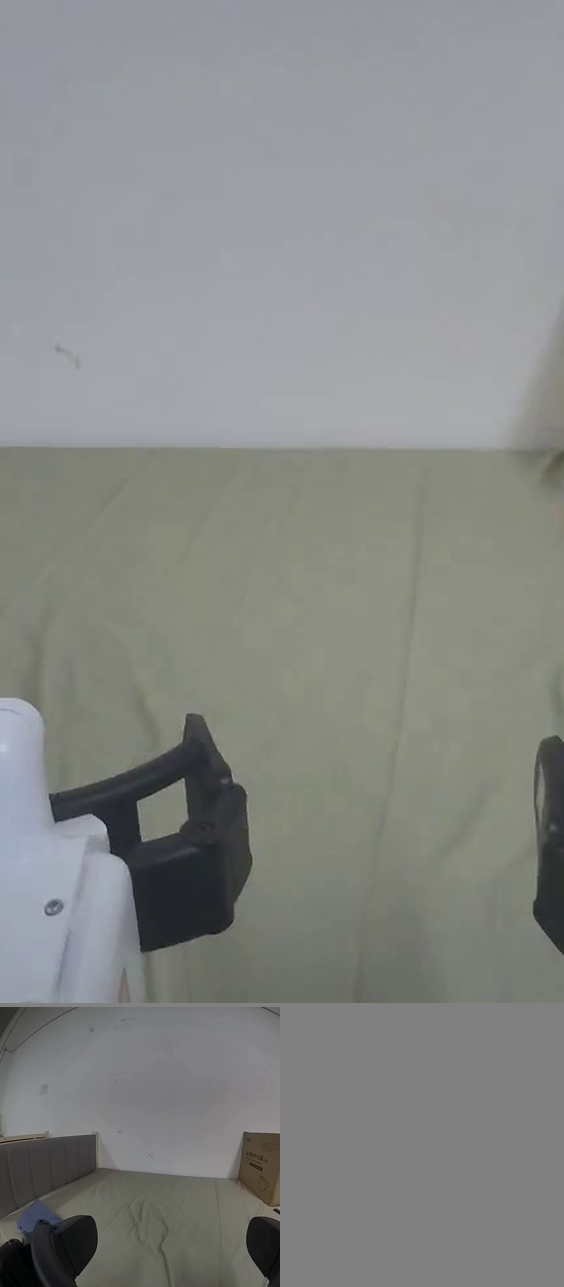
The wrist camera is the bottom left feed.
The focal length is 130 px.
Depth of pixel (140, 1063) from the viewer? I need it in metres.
Seen from the camera, pixel (140, 1063) lies at a depth of 1.246m.
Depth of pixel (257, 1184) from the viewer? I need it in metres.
Seen from the camera, pixel (257, 1184) lies at a depth of 0.719m.
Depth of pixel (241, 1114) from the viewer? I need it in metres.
Seen from the camera, pixel (241, 1114) lies at a depth of 1.028m.
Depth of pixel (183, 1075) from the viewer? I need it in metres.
Seen from the camera, pixel (183, 1075) lies at a depth of 1.148m.
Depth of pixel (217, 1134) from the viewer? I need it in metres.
Seen from the camera, pixel (217, 1134) lies at a depth of 1.120m.
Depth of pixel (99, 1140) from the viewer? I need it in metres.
Seen from the camera, pixel (99, 1140) lies at a depth of 1.444m.
